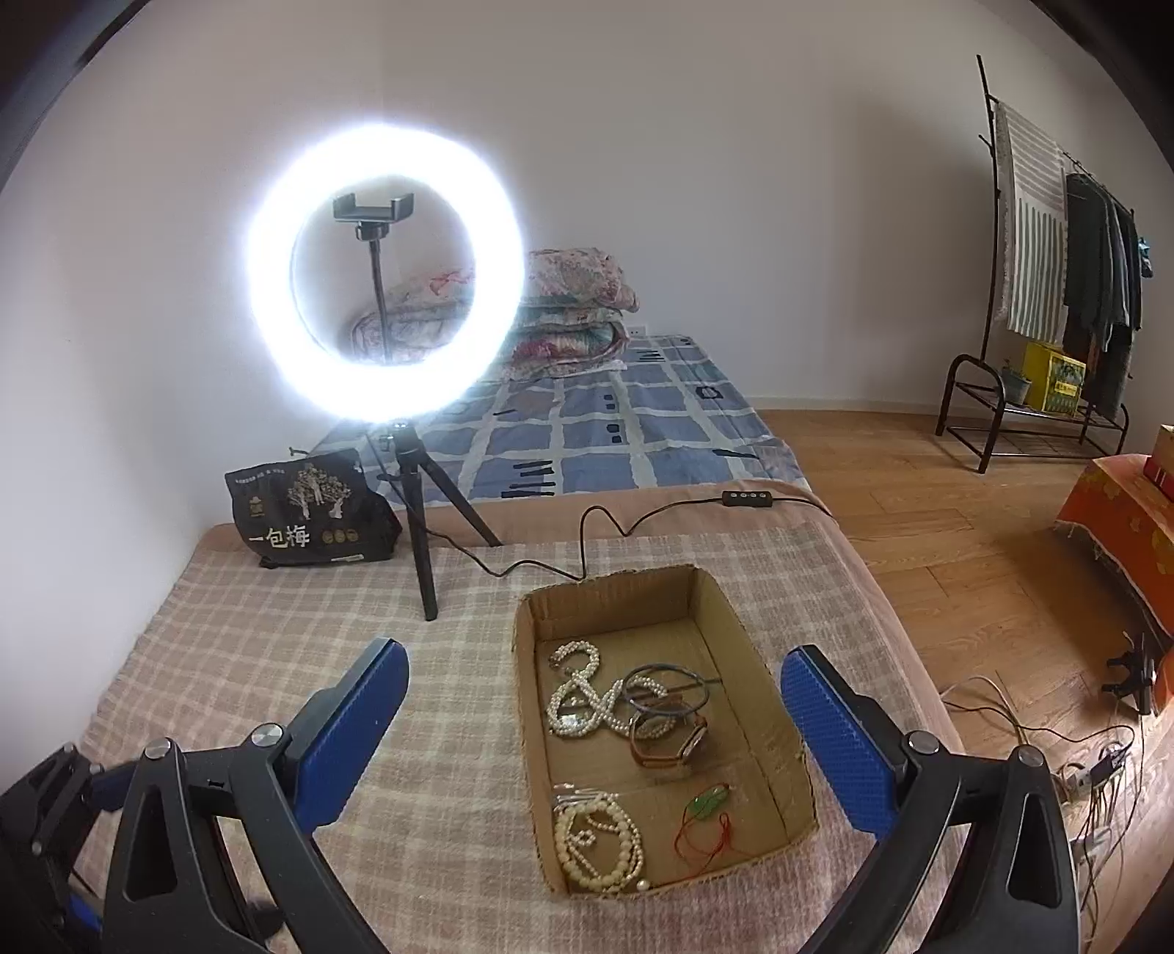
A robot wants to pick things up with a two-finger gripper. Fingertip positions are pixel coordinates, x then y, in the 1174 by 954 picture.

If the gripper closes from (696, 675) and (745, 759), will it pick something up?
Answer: No

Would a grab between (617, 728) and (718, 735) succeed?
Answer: Yes

